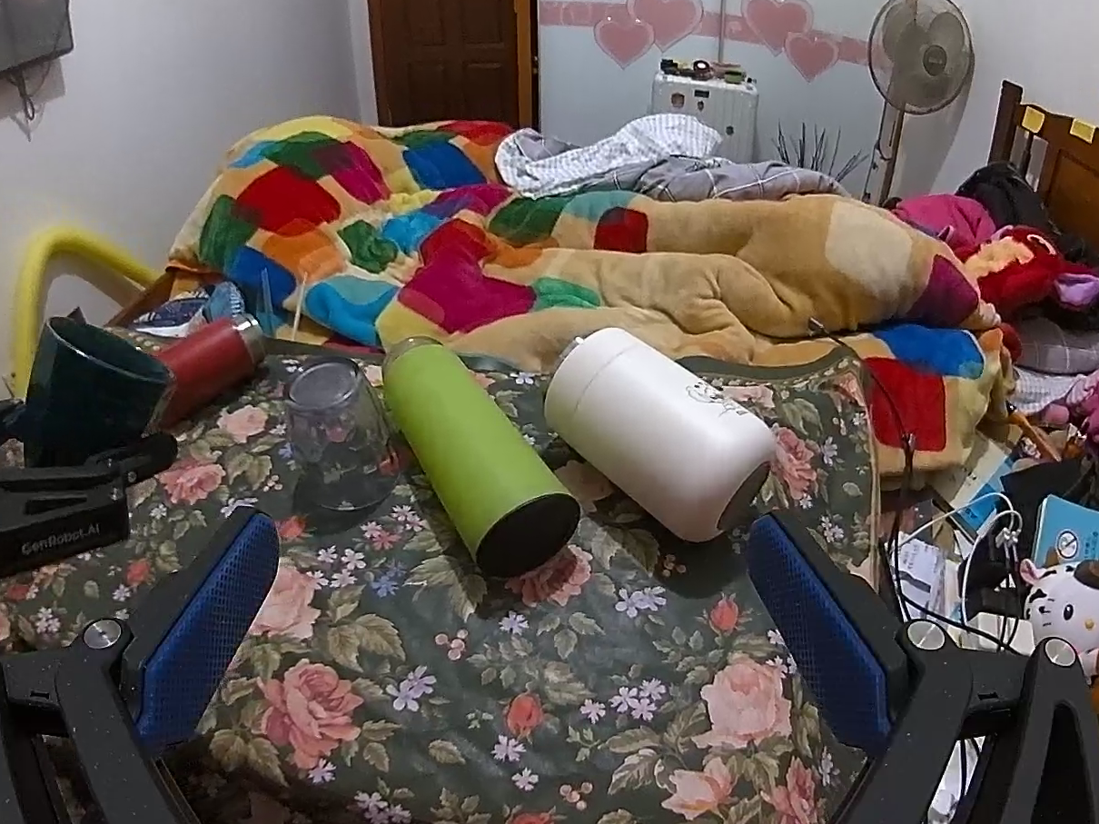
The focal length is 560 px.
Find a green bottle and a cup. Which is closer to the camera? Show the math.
Green bottle: pixel (476, 453), depth ≈ 30.7 cm
Cup: pixel (90, 394), depth ≈ 17.3 cm
Compare the depths: 17.3 < 30.7
Closer: cup
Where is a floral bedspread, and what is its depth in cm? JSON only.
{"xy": [490, 685], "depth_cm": 25.4}
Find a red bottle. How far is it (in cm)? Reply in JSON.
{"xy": [208, 362], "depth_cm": 42.0}
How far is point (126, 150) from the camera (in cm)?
126.2
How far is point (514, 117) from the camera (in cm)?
258.3
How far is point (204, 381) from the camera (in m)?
0.419
